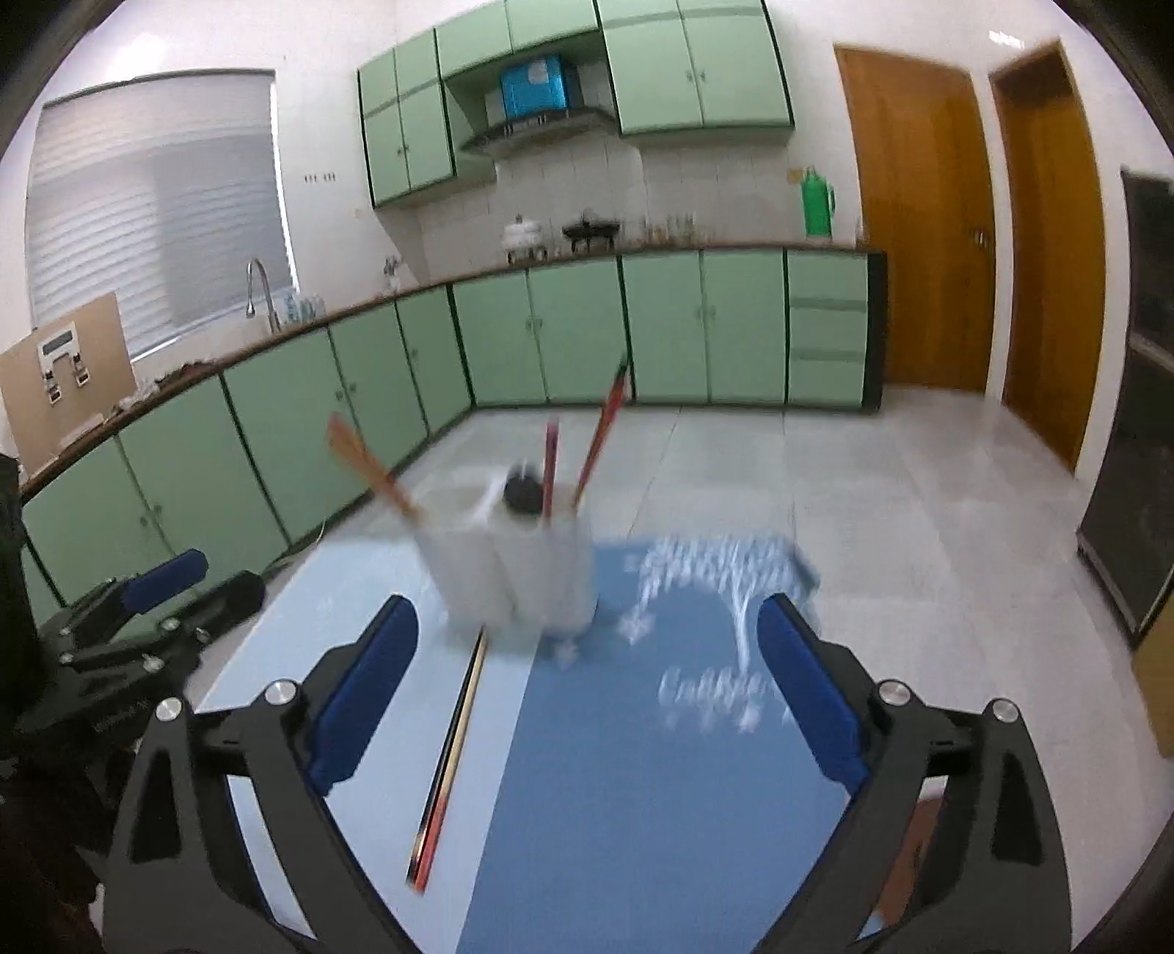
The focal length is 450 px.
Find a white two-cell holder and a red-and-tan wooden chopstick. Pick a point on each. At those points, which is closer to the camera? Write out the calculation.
White two-cell holder: at (548, 561), depth ≈ 33.0 cm
Red-and-tan wooden chopstick: at (344, 442), depth ≈ 27.6 cm
Compare the depths: 27.6 < 33.0
Answer: red-and-tan wooden chopstick
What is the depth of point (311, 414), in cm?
142.5
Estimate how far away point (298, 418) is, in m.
1.373
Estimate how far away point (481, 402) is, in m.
2.460
